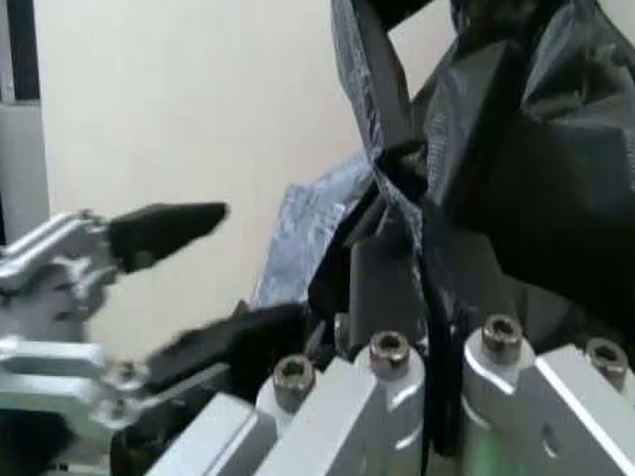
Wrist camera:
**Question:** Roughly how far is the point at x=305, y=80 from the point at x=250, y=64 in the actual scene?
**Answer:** 0.061 m.

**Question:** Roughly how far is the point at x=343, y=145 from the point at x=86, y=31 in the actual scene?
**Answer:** 0.348 m.

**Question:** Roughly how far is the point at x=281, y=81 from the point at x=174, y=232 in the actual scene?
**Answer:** 0.194 m.

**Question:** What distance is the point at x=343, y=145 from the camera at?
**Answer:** 0.404 m.

